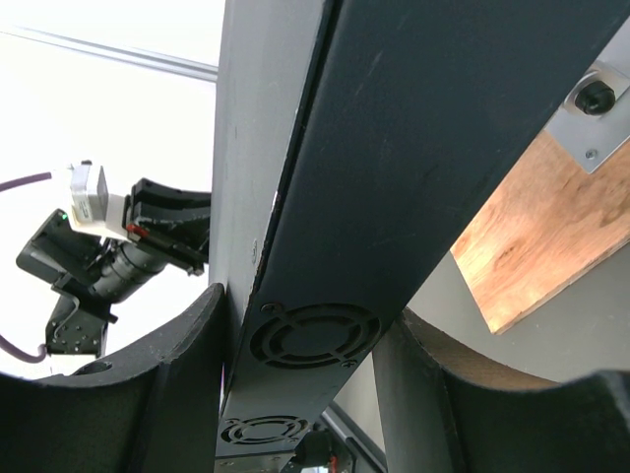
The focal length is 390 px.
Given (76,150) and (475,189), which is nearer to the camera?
(475,189)

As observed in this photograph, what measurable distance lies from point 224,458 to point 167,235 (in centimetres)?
25.9

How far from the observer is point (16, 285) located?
0.79 m

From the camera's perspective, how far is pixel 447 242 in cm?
8.4

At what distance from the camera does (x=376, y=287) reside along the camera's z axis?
0.09 metres

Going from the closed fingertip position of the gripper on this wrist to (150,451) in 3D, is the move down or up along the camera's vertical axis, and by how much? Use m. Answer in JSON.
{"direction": "down", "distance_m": 0.017}

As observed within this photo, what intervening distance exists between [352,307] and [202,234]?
34.2 cm

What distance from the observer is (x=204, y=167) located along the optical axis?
0.94 metres

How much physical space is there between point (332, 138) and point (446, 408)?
0.05 m

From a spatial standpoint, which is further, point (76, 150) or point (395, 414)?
point (76, 150)

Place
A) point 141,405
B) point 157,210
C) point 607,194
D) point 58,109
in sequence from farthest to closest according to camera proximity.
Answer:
point 58,109 → point 157,210 → point 607,194 → point 141,405

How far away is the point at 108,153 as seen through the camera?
86.6 centimetres

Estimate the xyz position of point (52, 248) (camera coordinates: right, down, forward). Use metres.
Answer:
(-0.266, 0.009, 0.387)

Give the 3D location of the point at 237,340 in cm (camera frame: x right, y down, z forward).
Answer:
(-2.1, 2.7, 10.4)

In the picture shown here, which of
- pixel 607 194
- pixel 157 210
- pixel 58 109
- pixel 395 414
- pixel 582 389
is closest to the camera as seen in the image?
pixel 582 389

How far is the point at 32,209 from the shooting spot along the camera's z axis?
0.80 m

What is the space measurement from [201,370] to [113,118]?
36.57 inches

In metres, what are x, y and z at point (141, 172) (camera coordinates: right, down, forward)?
(-0.404, -0.155, 0.892)

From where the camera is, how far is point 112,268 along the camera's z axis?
0.42 metres

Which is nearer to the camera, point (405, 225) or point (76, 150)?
point (405, 225)

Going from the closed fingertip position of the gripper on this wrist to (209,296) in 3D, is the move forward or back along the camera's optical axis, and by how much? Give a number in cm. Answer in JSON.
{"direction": "back", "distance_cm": 2.2}

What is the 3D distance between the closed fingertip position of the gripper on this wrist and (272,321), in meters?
0.05

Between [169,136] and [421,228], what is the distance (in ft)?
3.07

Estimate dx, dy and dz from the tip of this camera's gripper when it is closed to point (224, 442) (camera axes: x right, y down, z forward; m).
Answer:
(-0.035, 0.068, 0.017)

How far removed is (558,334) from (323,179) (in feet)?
1.21

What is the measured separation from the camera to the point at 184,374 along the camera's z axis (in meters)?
0.08

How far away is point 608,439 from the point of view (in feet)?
0.12
